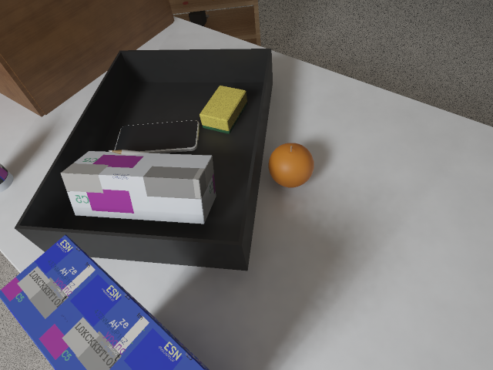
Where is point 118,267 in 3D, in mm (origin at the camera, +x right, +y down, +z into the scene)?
(-180, 115, 483)

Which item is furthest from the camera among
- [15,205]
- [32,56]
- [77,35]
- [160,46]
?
[160,46]

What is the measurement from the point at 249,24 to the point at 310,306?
1393 millimetres

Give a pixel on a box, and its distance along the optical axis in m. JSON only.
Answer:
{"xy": [142, 186], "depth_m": 0.460}

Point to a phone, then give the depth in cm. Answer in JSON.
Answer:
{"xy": [159, 137], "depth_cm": 61.4}

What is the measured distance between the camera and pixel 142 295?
0.46m

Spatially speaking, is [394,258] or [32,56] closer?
[394,258]

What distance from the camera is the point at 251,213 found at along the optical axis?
47.1 cm

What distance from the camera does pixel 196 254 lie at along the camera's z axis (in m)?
0.44

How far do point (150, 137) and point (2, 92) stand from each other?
39.3 cm

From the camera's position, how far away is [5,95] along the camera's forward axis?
0.75 m

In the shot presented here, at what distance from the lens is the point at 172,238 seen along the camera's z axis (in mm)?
416

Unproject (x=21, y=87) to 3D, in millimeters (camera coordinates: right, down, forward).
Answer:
(-419, -182, 644)

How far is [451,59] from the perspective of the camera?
5.619 feet

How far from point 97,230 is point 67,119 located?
0.29 metres

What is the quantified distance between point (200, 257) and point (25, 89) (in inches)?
19.48

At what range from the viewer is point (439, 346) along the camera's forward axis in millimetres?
387

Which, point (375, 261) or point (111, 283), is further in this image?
point (375, 261)

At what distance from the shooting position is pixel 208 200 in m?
0.49
